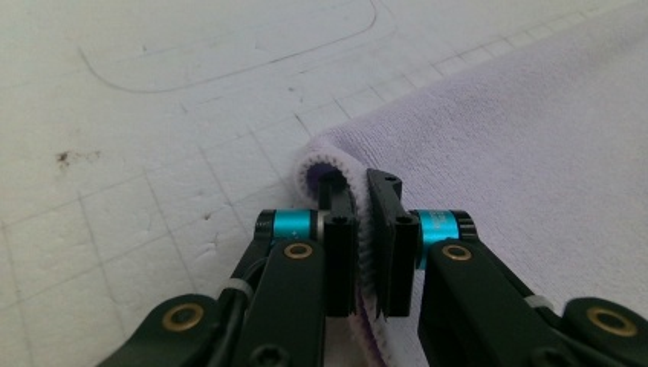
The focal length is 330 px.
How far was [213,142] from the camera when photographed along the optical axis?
0.398 feet

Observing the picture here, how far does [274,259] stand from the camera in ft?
0.219

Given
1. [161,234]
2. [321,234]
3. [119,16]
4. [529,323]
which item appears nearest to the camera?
[529,323]

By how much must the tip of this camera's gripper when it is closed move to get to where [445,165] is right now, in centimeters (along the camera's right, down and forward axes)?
(3.5, -1.4, 0.9)

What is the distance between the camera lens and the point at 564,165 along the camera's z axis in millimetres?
138

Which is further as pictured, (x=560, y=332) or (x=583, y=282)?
(x=583, y=282)

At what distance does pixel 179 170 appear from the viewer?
0.113m

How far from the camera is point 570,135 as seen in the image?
154 millimetres

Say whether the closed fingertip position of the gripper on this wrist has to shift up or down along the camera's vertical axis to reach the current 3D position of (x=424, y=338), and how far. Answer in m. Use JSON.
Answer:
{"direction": "down", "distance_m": 0.027}

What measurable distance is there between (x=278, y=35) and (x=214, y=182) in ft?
0.280

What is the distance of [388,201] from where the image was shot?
0.084m

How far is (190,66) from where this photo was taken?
0.458ft

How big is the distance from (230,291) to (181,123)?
0.271 feet

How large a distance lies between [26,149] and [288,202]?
89 mm

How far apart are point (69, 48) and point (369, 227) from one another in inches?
5.56

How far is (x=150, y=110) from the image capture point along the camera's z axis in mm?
124

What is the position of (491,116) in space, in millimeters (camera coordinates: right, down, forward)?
(72, -29, 143)

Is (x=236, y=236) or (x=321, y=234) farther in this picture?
(x=236, y=236)

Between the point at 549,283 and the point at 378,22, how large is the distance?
14.6 cm

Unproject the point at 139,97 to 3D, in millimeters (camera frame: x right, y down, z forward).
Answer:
(-71, -33, 127)

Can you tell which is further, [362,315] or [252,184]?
[252,184]

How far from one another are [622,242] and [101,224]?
0.171 metres

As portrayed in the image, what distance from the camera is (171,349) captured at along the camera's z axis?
0.049 meters

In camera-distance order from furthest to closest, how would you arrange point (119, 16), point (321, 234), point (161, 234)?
point (119, 16) → point (161, 234) → point (321, 234)

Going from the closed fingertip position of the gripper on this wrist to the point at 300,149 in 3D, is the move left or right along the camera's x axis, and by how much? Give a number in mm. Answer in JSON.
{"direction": "left", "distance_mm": 19}

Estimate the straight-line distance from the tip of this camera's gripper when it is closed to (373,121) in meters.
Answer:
0.031

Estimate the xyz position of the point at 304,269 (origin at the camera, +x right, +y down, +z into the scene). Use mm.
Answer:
(-4, 17, 64)
